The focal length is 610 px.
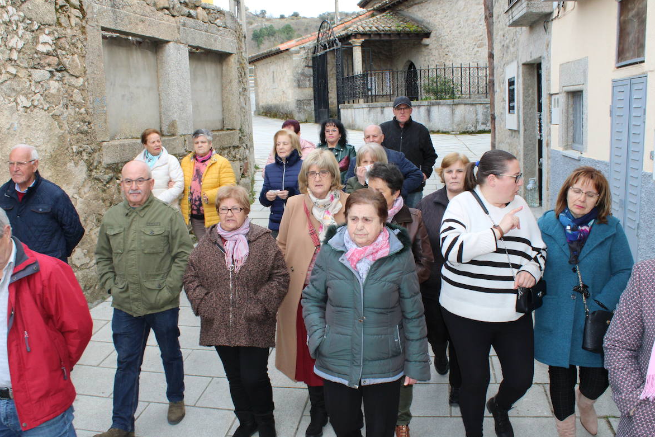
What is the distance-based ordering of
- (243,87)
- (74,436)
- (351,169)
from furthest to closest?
(243,87)
(351,169)
(74,436)

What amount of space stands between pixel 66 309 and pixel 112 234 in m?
0.94

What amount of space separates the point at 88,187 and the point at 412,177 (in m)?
3.25

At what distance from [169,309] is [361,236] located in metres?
1.48

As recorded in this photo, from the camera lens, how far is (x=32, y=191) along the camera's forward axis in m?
4.39

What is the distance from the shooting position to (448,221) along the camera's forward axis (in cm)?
313

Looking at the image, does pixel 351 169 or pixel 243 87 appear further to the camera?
pixel 243 87

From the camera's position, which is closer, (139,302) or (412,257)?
(412,257)

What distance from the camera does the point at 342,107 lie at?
22.3m

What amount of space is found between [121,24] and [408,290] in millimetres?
5066

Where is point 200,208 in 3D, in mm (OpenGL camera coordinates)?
(-1261, 94, -6049)

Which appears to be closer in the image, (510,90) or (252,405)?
(252,405)

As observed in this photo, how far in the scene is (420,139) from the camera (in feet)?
21.9

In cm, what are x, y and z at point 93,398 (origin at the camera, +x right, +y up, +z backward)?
(-168, -129, -434)

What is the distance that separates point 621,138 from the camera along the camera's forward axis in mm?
5660

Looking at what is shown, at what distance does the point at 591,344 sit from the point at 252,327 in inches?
70.0

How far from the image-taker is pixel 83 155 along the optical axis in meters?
6.05

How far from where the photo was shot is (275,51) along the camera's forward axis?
26.6 metres

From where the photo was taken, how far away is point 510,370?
125 inches

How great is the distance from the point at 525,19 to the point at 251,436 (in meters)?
7.08

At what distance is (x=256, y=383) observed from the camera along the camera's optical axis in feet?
11.6

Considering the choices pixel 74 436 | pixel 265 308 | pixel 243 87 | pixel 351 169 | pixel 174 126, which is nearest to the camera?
pixel 74 436

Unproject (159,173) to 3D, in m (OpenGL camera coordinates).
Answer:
(-1.68, 0.45, -6.08)
